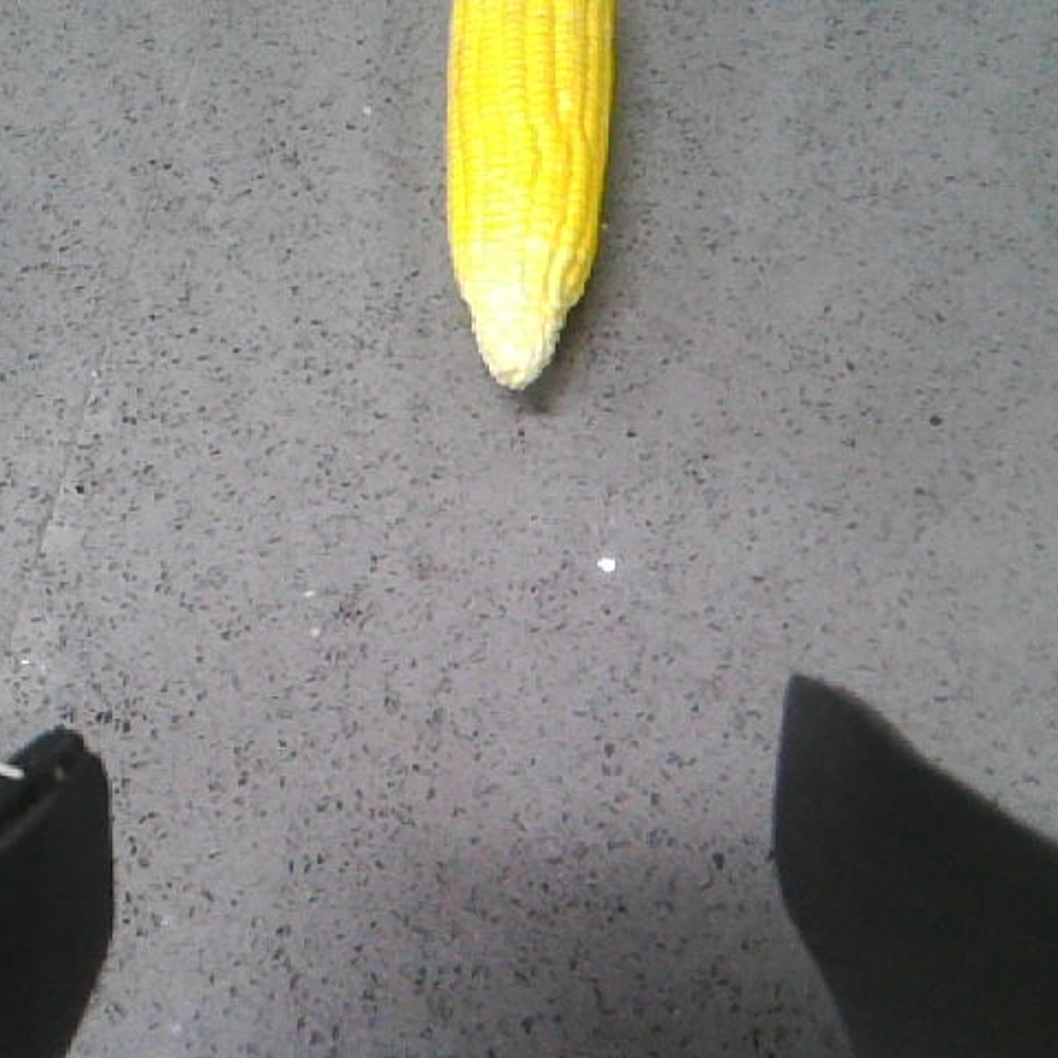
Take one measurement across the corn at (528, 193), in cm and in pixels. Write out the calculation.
Physical size ≈ 4.2 cm
Endpoints: (448, 193), (600, 193)
Size in pixels = 600 − 448 = 152 px
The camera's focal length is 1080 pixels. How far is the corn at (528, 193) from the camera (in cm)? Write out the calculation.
Distance from the camera = focal length × physical size / size in pixels = 1080 × 4.2 / 152 = 29.8 cm
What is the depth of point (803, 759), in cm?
11.0
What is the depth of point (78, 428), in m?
0.30
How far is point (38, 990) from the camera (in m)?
0.10
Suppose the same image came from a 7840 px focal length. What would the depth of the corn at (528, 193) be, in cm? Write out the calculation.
Distance from the camera = focal length × physical size / size in pixels = 7840 × 4.2 / 152 = 216.6 cm
